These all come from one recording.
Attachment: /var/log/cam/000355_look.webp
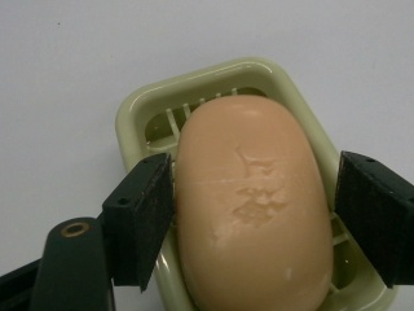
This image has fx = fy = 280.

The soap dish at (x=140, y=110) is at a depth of 13.2 centimeters.
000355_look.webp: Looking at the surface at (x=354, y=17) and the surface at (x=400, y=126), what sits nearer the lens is the surface at (x=400, y=126).
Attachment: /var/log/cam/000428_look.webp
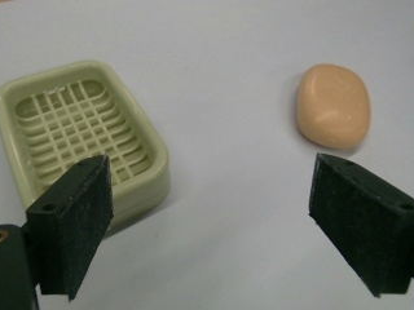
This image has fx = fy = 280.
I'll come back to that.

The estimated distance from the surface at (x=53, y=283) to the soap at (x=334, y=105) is 22.3 centimeters.
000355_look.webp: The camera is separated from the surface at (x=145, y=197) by 7.1 centimeters.
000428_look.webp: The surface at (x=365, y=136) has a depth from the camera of 22.6 centimeters.
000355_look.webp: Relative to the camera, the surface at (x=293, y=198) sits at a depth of 7.5 centimeters.
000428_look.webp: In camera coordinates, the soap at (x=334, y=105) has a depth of 22.8 centimeters.
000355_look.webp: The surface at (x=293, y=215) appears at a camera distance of 7.4 centimeters.
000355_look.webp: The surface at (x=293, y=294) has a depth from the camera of 7.0 centimeters.
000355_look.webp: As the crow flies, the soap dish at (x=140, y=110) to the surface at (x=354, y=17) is 16.8 centimeters.
